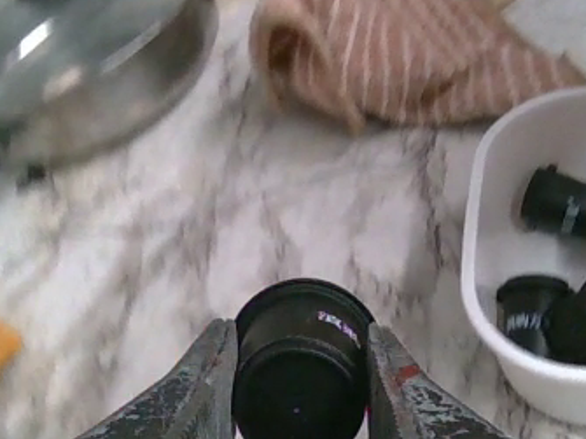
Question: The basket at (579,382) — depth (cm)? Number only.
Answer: 24

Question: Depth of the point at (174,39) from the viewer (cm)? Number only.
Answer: 52

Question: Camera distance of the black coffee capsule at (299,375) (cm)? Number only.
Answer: 13

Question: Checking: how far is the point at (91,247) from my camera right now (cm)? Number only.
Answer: 48

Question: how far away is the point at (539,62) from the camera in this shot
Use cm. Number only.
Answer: 42

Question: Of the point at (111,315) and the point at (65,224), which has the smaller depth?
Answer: point at (111,315)

